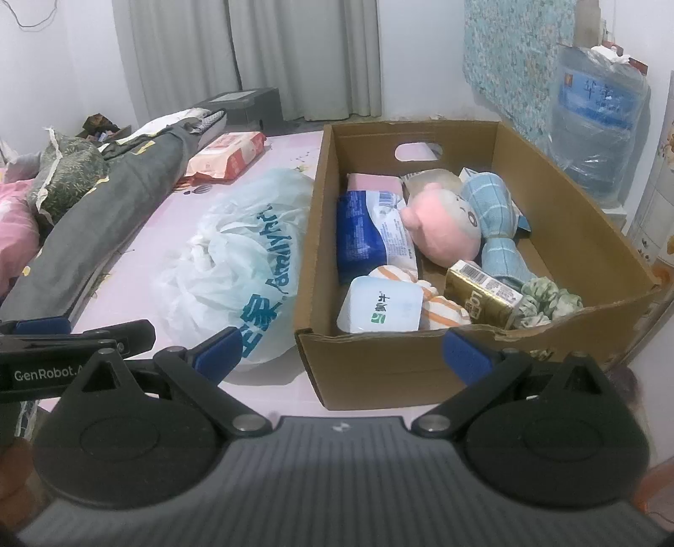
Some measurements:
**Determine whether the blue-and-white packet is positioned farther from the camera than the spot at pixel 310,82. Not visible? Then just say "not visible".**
no

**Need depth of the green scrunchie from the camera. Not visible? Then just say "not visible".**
259 mm

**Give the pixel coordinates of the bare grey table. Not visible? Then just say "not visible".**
not visible

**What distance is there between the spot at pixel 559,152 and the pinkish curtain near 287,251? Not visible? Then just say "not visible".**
not visible

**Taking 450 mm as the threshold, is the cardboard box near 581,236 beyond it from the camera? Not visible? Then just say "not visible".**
no

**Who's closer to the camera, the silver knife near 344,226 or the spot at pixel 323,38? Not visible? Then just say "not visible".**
not visible

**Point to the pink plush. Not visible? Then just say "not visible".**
442,232

